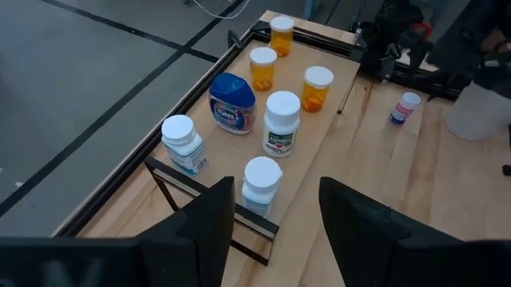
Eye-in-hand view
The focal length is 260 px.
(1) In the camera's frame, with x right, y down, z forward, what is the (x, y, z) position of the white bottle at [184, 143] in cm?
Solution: -8.9, -0.4, 31.6
